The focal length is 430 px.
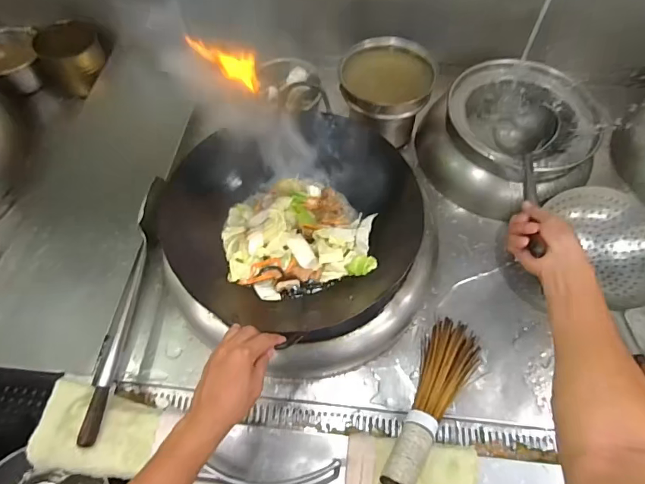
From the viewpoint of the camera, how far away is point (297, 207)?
801 mm

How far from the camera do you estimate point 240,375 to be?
1.669ft

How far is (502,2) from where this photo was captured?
0.903 metres

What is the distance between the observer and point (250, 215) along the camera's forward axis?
82.2cm

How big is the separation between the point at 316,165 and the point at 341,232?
0.493 feet

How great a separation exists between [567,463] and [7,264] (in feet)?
3.145

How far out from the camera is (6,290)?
31.87 inches

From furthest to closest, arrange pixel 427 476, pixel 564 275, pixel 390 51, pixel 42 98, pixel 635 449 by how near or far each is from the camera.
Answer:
pixel 42 98
pixel 390 51
pixel 427 476
pixel 564 275
pixel 635 449

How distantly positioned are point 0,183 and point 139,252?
0.411 meters

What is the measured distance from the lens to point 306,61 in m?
0.976

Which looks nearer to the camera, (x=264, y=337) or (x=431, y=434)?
(x=264, y=337)

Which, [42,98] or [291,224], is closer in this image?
[291,224]

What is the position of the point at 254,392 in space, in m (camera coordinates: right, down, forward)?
(-0.082, 0.182, 0.520)

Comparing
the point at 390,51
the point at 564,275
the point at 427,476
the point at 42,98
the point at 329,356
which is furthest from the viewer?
the point at 42,98

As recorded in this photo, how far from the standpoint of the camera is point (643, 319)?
819 millimetres

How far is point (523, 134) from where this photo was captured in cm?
89.9

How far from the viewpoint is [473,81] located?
95.7 cm

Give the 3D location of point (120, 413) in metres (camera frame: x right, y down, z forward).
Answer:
(-0.334, 0.283, 0.711)

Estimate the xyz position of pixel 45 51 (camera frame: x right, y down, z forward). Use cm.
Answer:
(-68.3, -47.1, 106.2)

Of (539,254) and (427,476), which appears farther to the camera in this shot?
(427,476)

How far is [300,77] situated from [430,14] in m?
0.337

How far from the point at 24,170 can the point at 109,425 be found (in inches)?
26.33

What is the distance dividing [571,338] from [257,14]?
825 mm
